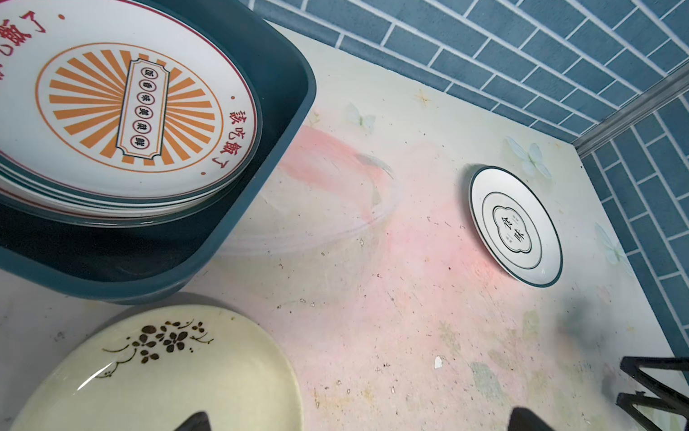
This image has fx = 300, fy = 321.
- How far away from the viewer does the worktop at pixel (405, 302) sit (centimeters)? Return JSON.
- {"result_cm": 30.2}
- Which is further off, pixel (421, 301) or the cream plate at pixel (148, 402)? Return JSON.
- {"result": "pixel (421, 301)"}
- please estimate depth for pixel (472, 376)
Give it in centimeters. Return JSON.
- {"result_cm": 29.6}
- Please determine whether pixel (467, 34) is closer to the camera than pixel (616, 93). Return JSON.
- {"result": true}
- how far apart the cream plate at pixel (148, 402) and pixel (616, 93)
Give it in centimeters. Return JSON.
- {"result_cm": 89.0}
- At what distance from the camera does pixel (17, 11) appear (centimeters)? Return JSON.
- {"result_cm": 23.2}
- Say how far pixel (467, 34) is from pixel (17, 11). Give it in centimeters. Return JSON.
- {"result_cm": 50.4}
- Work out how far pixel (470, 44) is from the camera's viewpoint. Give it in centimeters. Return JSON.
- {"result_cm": 50.4}
